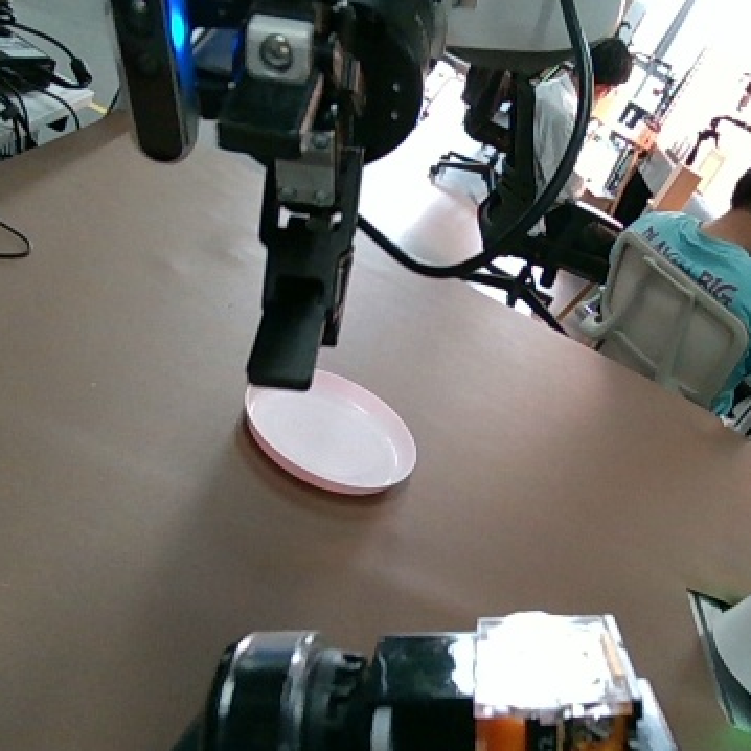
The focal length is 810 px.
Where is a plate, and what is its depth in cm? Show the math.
Pixel: (335, 436)
Edges: (247, 391), (408, 471)
Size in pixels = √((408 - 247)² + (471 - 391)²) = 180 px
Physical size ≈ 18.6 cm
Depth = focal length × physical size / size in pixels = 810 × 18.6 / 180 = 83.7 cm
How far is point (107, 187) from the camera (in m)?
1.077
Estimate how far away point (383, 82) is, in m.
0.359
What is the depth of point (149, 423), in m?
0.742
